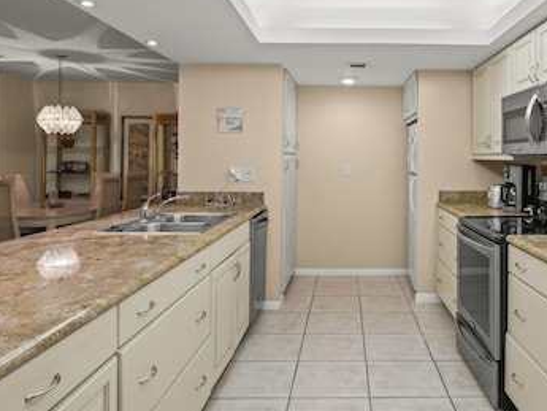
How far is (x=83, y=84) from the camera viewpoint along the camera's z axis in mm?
6598

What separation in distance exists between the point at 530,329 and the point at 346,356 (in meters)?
1.33

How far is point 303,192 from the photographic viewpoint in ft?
16.1

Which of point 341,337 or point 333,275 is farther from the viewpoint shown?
point 333,275

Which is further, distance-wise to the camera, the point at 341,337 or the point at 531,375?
the point at 341,337

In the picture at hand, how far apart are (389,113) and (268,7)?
2047mm

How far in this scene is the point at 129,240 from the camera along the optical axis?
2236mm

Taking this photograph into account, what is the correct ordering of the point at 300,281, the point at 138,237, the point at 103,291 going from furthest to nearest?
the point at 300,281, the point at 138,237, the point at 103,291

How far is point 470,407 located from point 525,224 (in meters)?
1.06

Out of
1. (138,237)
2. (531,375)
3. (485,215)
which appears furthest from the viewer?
(485,215)

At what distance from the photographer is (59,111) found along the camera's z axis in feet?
17.9

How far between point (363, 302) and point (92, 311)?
308 centimetres

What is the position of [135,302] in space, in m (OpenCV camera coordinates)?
(-0.43, 0.30, 1.57)

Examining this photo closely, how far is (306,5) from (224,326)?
2.20m

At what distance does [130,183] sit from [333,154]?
7.66ft

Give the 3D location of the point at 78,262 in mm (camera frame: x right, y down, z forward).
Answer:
(-691, 198, 1808)

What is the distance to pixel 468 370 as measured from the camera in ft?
8.69

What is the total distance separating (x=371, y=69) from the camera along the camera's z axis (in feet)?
12.3

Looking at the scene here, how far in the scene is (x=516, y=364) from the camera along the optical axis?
204 centimetres

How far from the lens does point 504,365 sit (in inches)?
85.4

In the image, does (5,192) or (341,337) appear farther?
(5,192)

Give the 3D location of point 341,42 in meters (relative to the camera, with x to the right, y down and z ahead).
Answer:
(0.48, -1.14, 2.98)

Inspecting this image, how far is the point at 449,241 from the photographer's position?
3397 millimetres
